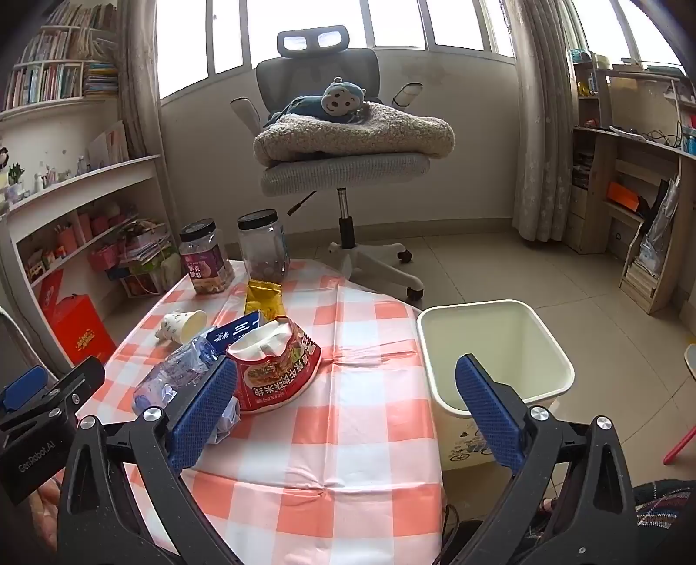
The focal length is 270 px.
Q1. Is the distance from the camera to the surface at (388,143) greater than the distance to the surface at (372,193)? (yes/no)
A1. No

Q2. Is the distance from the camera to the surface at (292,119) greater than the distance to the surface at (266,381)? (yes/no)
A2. Yes

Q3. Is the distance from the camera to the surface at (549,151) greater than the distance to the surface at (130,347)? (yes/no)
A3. Yes

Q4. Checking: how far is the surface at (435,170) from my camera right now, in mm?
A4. 1299 millimeters

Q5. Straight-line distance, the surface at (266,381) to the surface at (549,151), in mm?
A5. 1483 millimeters

